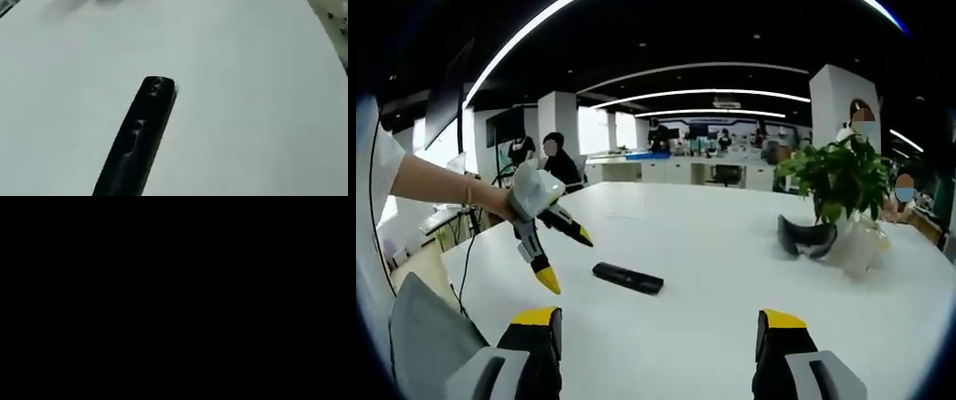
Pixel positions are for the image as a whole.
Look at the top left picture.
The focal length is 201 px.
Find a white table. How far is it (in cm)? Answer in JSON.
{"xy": [241, 53], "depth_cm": 25.9}
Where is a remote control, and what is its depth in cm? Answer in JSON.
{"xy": [135, 145], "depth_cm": 18.0}
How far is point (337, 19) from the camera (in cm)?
169.6
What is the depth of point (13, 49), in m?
0.360
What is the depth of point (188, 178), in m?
0.174
